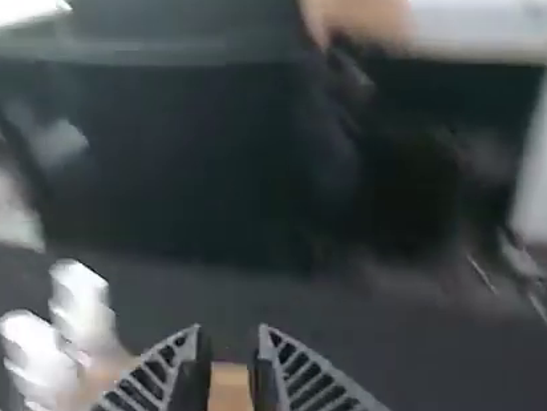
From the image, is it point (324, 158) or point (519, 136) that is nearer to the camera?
point (324, 158)

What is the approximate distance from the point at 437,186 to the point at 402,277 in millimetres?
292

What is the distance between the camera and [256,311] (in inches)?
18.90

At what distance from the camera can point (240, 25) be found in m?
0.70

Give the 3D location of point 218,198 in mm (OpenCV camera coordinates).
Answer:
(-69, -8, 753)

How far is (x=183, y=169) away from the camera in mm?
733

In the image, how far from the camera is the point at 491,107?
144.4 centimetres

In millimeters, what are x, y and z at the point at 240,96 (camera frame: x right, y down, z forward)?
(-38, -125, 700)

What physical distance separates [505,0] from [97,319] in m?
1.70

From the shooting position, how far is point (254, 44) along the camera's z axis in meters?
0.71

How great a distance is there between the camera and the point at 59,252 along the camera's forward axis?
57.3 centimetres

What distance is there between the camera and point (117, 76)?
693 millimetres

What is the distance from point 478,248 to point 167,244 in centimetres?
111.2

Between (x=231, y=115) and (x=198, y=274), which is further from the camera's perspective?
(x=231, y=115)

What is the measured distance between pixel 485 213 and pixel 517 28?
1.512 feet

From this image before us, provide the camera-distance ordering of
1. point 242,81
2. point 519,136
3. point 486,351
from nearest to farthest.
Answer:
point 486,351, point 242,81, point 519,136

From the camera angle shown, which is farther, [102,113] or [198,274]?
[102,113]

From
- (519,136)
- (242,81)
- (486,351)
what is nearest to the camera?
(486,351)

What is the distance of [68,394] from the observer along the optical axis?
30.0cm

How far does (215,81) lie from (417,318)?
0.36 meters

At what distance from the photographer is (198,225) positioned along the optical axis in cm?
77.1

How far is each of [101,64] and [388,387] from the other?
0.48 m

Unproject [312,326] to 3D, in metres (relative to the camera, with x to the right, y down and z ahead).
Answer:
(0.030, 0.094, 0.463)
